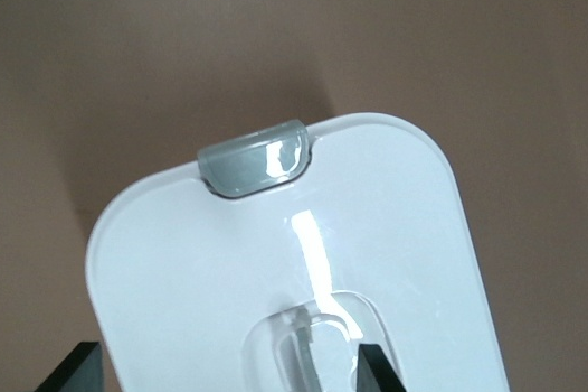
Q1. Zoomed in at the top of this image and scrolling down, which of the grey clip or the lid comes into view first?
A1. The grey clip

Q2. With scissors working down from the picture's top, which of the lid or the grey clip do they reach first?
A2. The grey clip

